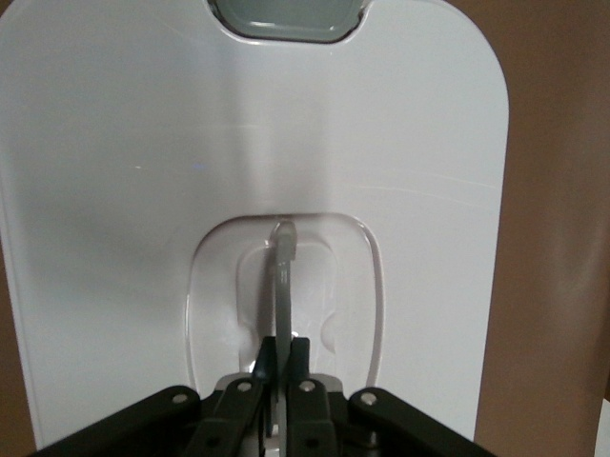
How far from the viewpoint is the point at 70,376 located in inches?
6.46

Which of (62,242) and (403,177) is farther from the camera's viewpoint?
(403,177)

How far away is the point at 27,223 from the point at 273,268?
102mm

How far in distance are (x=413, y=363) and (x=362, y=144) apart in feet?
0.409

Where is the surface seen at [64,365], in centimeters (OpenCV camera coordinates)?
(-10.8, 5.9, 16.3)

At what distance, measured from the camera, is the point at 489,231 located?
19.8cm

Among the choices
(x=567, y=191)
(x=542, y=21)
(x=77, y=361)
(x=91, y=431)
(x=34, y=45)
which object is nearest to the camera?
(x=91, y=431)

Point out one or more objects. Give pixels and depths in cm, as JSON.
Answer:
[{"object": "thin grey handle", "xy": [283, 276], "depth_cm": 16.6}]

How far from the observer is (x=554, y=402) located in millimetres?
449

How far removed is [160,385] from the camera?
0.579ft

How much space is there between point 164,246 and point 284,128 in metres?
0.074

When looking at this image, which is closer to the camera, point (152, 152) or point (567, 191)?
point (152, 152)

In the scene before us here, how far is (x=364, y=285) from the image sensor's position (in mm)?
190

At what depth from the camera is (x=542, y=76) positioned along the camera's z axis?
0.354 metres

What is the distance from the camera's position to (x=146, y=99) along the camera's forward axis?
5.75 inches

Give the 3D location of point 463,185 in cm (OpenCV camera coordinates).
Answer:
(7.9, -2.4, 18.8)

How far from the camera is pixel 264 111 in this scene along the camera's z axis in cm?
15.7

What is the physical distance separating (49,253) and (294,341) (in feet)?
0.354
